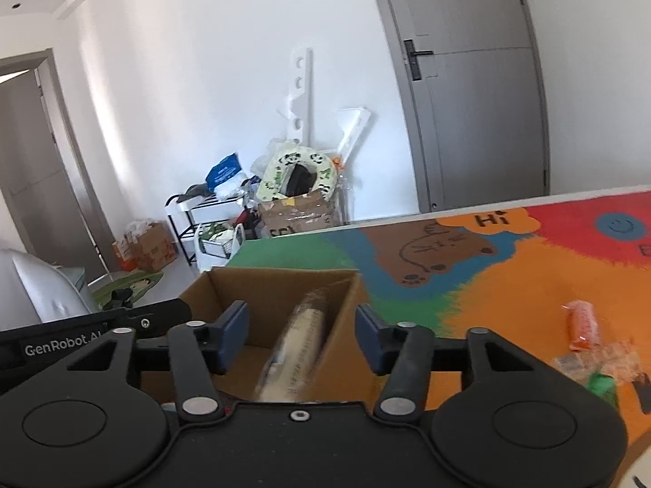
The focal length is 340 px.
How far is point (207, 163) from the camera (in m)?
2.133
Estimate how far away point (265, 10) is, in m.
1.607
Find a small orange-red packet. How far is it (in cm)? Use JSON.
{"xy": [579, 339], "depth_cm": 20.0}
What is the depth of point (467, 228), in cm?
45.0
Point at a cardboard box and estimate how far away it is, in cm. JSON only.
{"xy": [304, 213], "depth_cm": 173.9}
